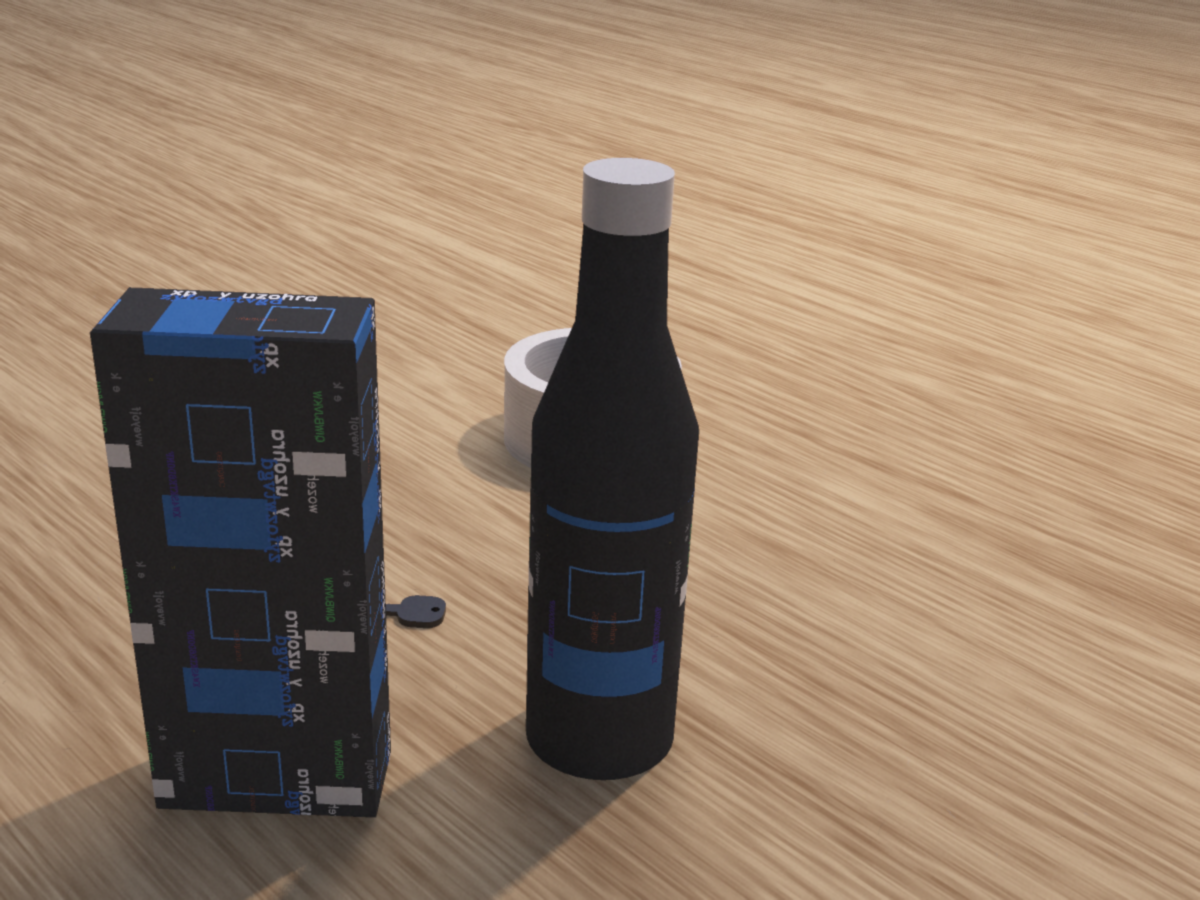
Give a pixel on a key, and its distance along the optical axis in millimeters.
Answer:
(418, 611), 623 millimeters

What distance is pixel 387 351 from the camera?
0.885 metres

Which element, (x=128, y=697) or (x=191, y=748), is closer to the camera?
(x=191, y=748)

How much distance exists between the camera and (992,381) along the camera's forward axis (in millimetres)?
882

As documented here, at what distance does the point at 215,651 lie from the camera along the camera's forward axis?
47.6cm

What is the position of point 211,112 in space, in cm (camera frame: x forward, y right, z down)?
(138.7, -38.8, -33.7)

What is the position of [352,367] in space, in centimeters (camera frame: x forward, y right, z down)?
(42.6, -7.6, -2.5)

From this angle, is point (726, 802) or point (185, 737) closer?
point (185, 737)

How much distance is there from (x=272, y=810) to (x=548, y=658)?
0.115 m

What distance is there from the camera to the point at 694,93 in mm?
1545

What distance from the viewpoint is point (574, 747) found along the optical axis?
0.529 metres

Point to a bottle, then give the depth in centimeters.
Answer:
[612,496], 47.6 centimeters

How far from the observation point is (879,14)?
2.032m

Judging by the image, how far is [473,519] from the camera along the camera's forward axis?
2.309 ft

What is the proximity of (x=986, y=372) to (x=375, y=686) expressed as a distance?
536 millimetres

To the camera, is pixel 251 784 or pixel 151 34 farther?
pixel 151 34

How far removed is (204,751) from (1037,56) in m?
1.615

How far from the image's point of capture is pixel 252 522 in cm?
45.2

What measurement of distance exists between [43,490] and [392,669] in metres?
0.243
